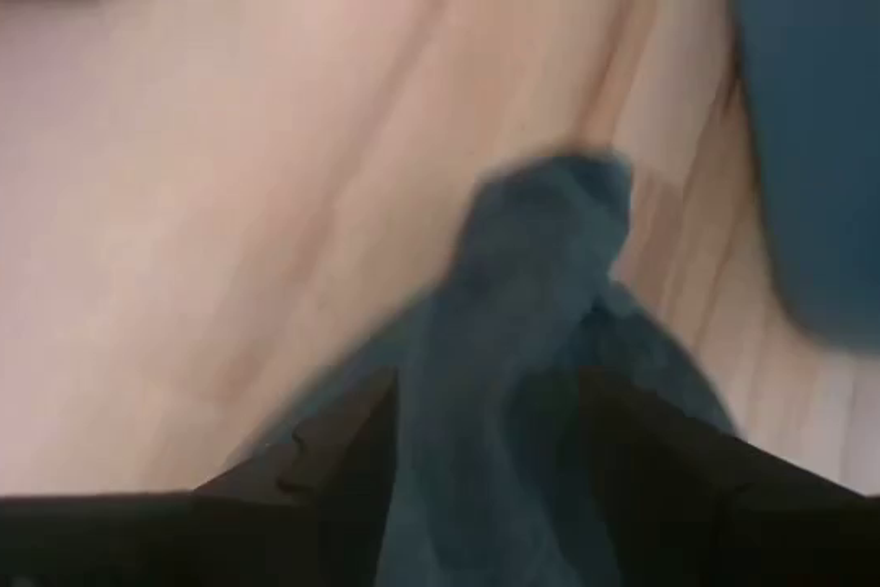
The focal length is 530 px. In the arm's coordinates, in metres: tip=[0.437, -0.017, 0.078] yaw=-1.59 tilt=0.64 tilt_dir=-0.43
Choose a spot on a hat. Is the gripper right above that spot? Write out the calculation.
Hat: at (507, 310)
Going straight down, the gripper lands at: (444, 392)
Gap right in the picture ≈ 0.017 m
Gap up in the picture ≈ 0.022 m
Picture right, in the arm's axes = (cos(yaw), sin(yaw)) = (cos(-1.59), sin(-1.59)) = (-0.019, -1.000)
Picture up, in the arm's axes = (-sin(yaw), cos(yaw)) = (1.000, -0.019)
Move = gap right * picture right + gap up * picture up = 0.017 * (-0.019, -1.000) + 0.022 * (1.000, -0.019) = (0.022, -0.017) m
Target = tip + move = (0.437, -0.017) + (0.022, -0.017) = (0.459, -0.034) m
Length of the move = sqrt(0.022^2 + (-0.017)^2) = 0.028 m
Lined up (within 0.02 m)? 0.028 >= 0.02, so no
